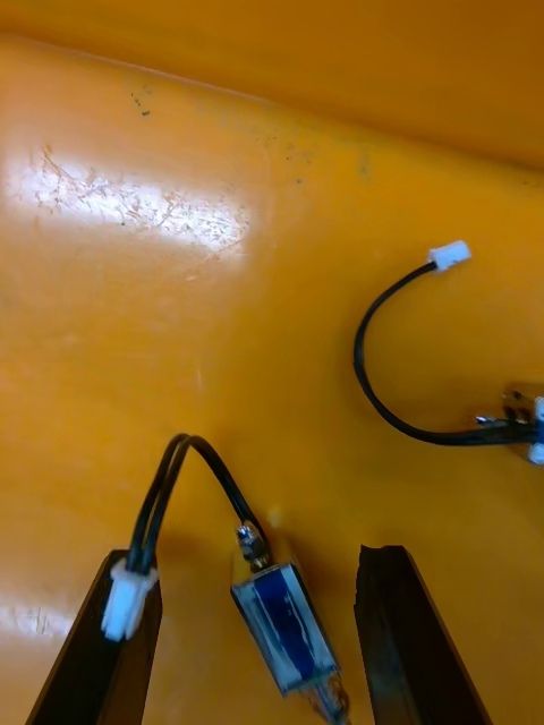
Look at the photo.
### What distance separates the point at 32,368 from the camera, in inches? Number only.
4.3

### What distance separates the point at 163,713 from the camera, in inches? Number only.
4.6

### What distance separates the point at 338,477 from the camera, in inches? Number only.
4.4

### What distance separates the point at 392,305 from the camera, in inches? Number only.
4.2

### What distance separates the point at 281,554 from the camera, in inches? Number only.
4.3

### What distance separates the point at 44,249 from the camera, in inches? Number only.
4.2

